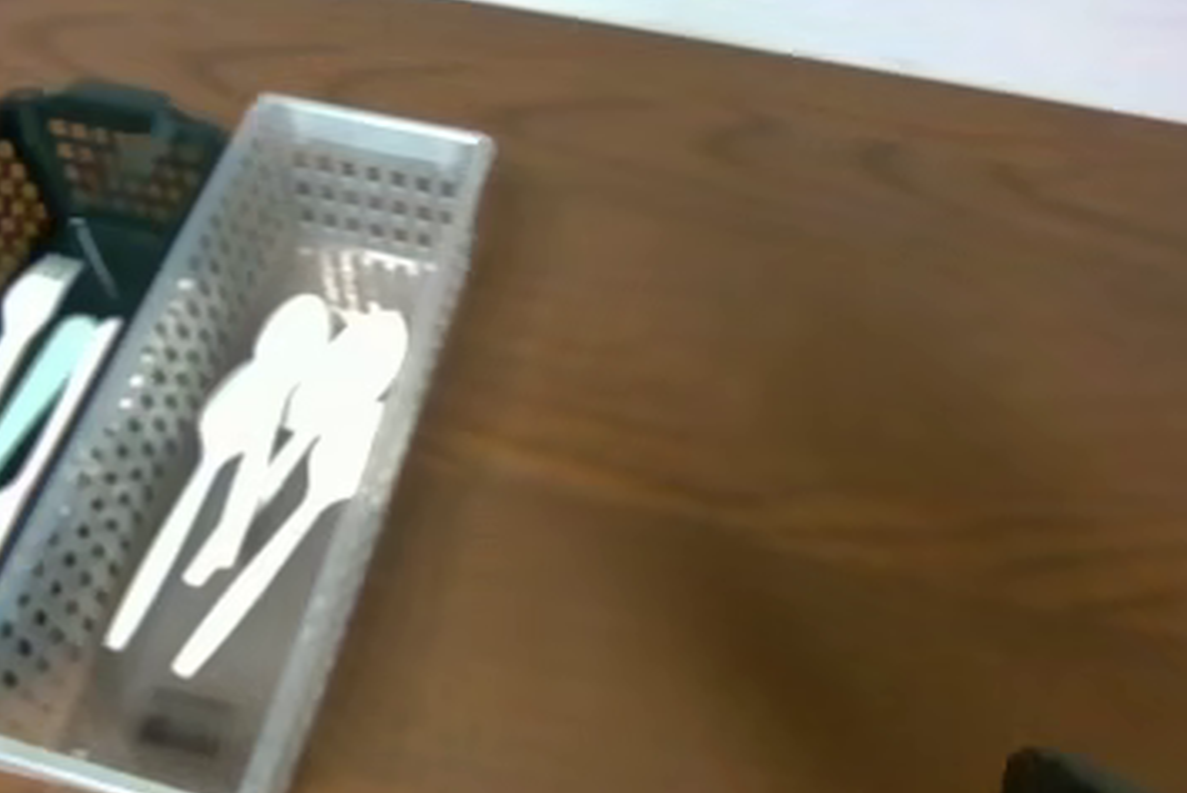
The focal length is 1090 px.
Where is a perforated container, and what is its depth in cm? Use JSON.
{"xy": [342, 195], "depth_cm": 58.5}
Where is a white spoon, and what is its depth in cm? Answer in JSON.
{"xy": [275, 560], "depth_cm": 51.4}
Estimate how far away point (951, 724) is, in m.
0.469
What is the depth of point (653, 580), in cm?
50.8
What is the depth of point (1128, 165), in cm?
64.0
